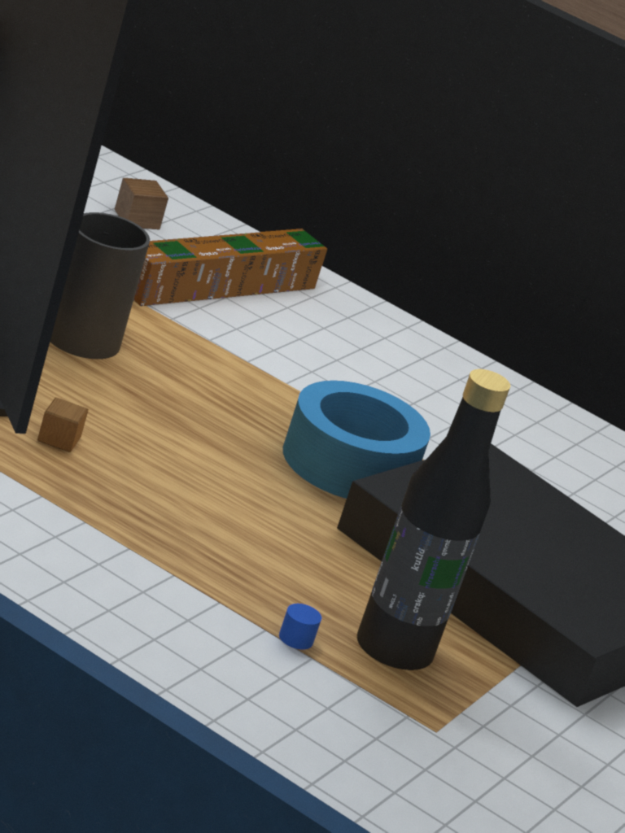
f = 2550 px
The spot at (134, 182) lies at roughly 2.41 m from the camera.
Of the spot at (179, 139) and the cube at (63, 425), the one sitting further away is the spot at (179, 139).
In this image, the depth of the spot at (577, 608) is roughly 1.92 m.
